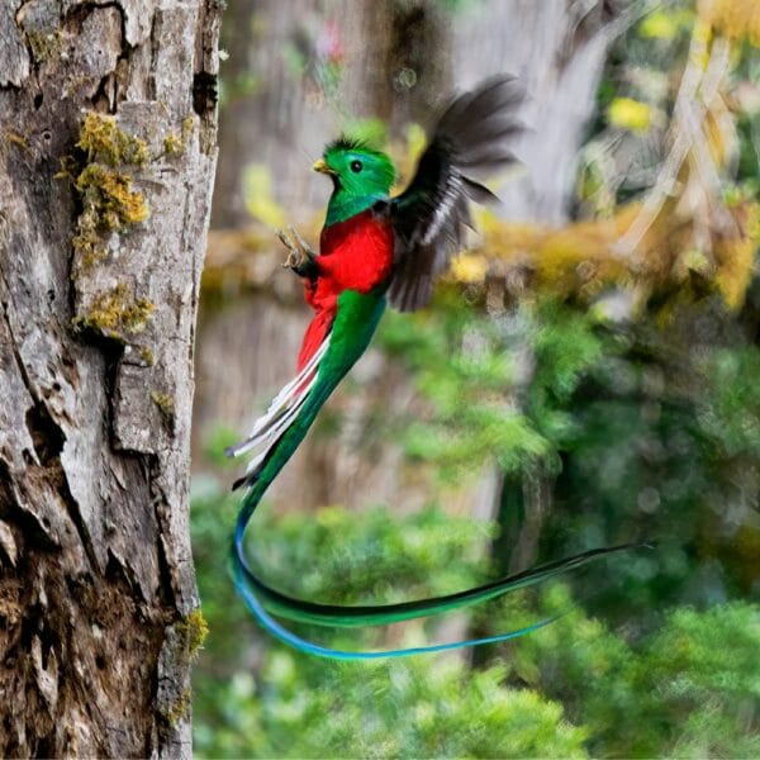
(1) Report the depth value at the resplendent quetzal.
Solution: It's roughly 1.88 m from the lens.
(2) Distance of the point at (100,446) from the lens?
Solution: 1.86 m from the camera.
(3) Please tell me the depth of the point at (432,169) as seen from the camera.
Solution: Around 1.83 m.
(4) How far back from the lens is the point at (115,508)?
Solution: Approximately 1.87 m.
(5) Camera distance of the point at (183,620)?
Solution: Its depth is about 1.88 m.
